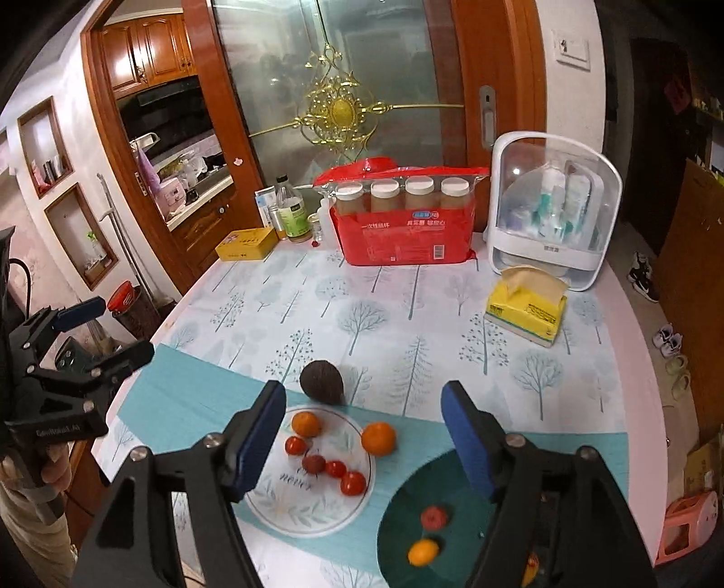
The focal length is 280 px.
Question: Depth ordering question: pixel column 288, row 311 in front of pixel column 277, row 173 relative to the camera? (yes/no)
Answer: yes

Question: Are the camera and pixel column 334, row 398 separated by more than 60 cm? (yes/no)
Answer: no

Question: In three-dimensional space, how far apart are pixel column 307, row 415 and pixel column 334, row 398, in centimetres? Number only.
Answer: 4.6

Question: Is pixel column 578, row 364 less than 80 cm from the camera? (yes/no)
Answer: yes

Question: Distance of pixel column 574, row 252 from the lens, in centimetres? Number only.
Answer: 39.0

